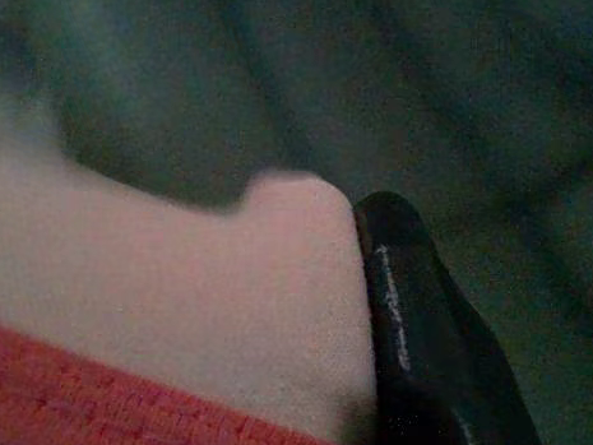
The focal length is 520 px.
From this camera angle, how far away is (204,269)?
0.07m

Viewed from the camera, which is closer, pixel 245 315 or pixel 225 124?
pixel 245 315

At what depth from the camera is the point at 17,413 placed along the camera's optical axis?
5.6 centimetres

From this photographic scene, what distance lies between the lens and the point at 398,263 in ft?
0.23

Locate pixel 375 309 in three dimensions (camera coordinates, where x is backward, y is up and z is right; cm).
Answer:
(-6.5, -1.1, 1.0)

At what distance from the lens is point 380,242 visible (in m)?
0.07

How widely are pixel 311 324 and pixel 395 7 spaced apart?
796 mm

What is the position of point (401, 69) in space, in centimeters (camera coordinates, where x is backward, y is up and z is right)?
(-72.0, 22.2, 15.1)

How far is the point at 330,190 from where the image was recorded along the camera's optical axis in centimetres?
9.1

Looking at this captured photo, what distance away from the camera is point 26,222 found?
0.07 m

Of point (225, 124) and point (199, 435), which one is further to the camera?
point (225, 124)

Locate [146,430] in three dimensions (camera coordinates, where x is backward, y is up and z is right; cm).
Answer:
(-5.5, -2.2, -1.6)

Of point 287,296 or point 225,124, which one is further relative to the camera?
point 225,124

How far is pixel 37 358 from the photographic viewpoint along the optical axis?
5.8 centimetres

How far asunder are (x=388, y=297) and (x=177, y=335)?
26 mm

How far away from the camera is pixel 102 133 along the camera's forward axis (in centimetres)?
50.3

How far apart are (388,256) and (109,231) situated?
0.04m

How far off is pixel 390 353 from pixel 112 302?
33 millimetres

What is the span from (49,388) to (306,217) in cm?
4.2

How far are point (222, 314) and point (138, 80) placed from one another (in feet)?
1.60

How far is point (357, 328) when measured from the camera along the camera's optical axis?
64 millimetres
